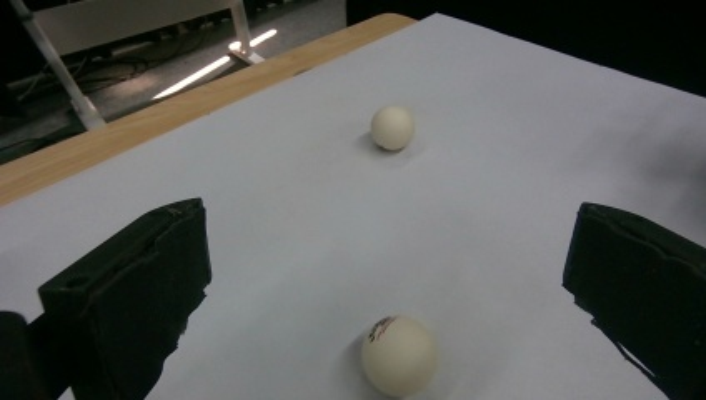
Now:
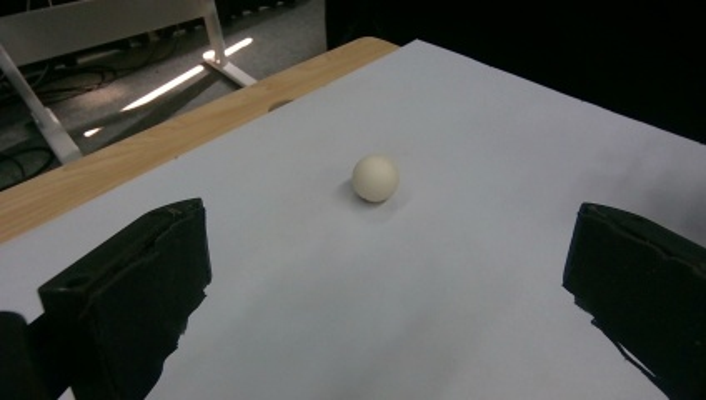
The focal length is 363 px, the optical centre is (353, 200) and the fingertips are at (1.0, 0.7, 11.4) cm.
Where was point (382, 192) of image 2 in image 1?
[398, 141]
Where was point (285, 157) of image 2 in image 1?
[308, 113]
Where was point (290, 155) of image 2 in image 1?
[313, 112]
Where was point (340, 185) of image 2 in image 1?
[359, 137]
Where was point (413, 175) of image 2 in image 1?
[429, 130]
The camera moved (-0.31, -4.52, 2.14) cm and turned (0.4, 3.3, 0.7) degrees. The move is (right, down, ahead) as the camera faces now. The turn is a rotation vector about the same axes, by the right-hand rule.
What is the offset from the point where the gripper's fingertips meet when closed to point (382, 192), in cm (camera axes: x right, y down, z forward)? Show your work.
Match in image 1: (398, 141)
Lens distortion: small
Corrected for the turn = (398, 141) rotated by (-0.4, -3.3, -0.7) degrees = (376, 143)
Parallax in y = 143 − 192 = -49 px
Pixels from centre = 143 − 200 = -57 px
Depth = (focal length × move down − pixels from centre × move ahead) / parallax = (363 × (-4.52) − (-57) × 2.14) / (-49) = (-1640.76 − (-121.98)) / (-49) = -1518.78 / (-49) = 31.0 cm
Right of the camera = (x − centre x) × depth / focal length = (382 − 353) × 31.0 / 363 = 2.5 cm
Down from the camera = (y − centre y) × depth / focal length = (192 − 200) × 31.0 / 363 = -0.7 cm
From the fingertips = (right, down, depth) − fingertips = (2.5, -0.7, 31.0) − (1.0, 0.7, 11.4) = (1.5, -1.4, 19.6) cm
Would closing now pinch that exact spot? no
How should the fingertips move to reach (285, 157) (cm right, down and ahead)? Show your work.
Match in image 1: (308, 113)
Lens distortion: small
Corrected for the turn = (308, 113) rotated by (-0.4, -3.3, -0.7) degrees = (286, 116)
Parallax in y = 116 − 157 = -41 px
Pixels from centre = 116 − 200 = -84 px
Depth = (focal length × move down − pixels from centre × move ahead) / parallax = (363 × (-4.52) − (-84) × 2.14) / (-41) = (-1640.76 − (-179.76)) / (-41) = -1461 / (-41) = 35.6 cm
Right of the camera = (x − centre x) × depth / focal length = (285 − 353) × 35.6 / 363 = -6.7 cm
Down from the camera = (y − centre y) × depth / focal length = (157 − 200) × 35.6 / 363 = -4.2 cm
From the fingertips = (right, down, depth) − fingertips = (-6.7, -4.2, 35.6) − (1.0, 0.7, 11.4) = (-7.7, -4.9, 24.2) cm
Would closing now pinch that exact spot? no
